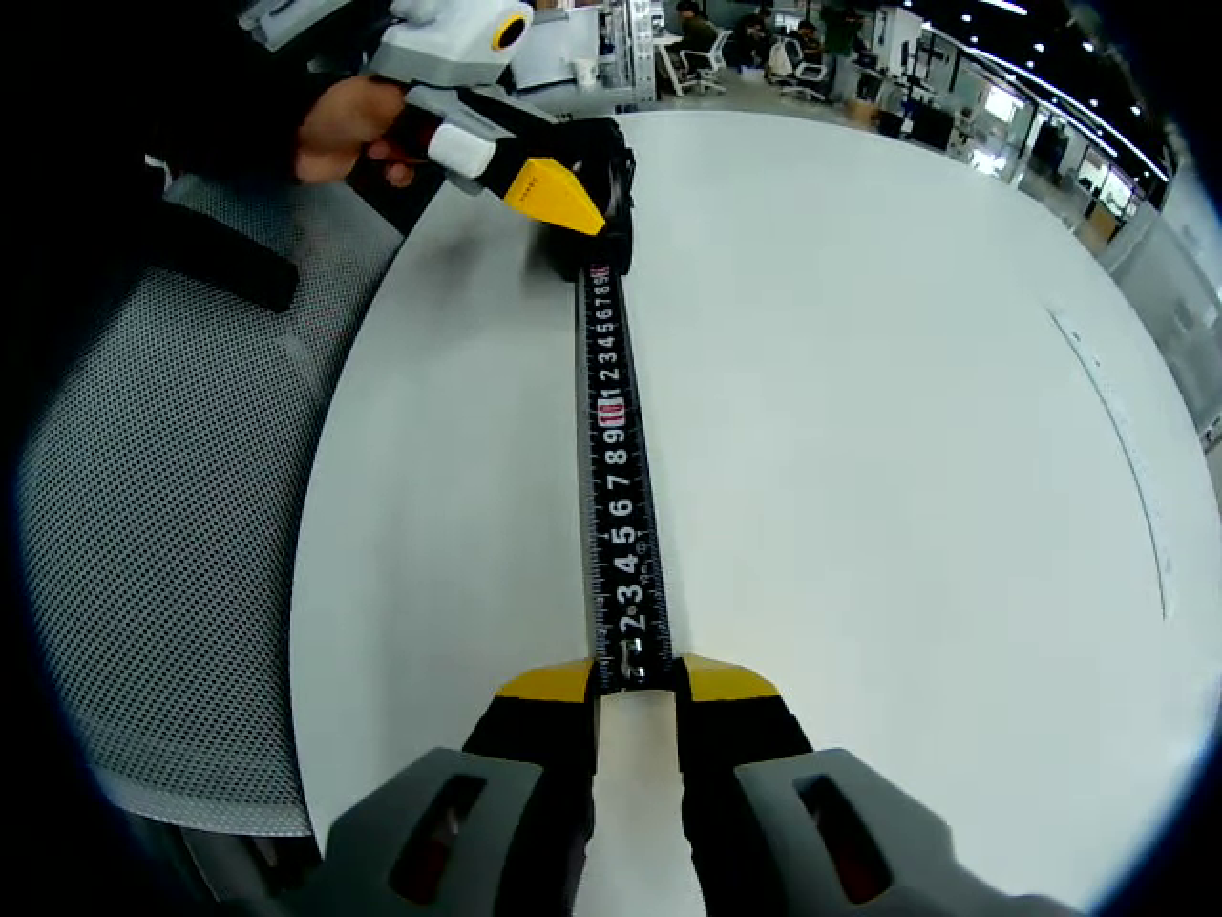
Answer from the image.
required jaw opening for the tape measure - 0.023 metres
